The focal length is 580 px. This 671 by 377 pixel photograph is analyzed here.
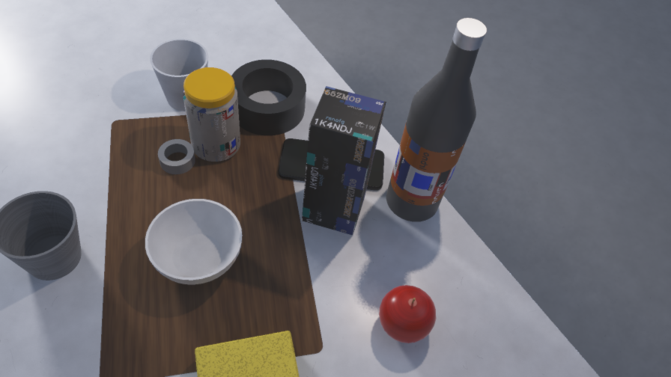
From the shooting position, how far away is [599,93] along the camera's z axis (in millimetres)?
2334

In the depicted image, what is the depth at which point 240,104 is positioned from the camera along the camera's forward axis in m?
0.833

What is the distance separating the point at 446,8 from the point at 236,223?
2.141 meters

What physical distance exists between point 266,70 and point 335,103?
27.4 centimetres

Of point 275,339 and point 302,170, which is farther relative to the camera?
point 302,170

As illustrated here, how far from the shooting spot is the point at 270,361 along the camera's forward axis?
633mm

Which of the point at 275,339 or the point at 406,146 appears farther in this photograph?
the point at 406,146

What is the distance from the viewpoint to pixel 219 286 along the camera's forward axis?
2.340 ft

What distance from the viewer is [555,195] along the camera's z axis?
1999 millimetres

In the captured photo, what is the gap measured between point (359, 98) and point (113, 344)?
399 mm

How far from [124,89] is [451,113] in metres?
0.530

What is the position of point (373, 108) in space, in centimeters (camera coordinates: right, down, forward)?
(4.3, -9.1, 65.1)

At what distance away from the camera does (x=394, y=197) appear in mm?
782

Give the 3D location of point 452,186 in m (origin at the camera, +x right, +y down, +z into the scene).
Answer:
(0.403, -0.006, 1.982)

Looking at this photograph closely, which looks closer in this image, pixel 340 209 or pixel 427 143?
pixel 427 143

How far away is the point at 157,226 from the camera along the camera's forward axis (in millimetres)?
714

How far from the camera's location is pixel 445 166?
2.303 ft
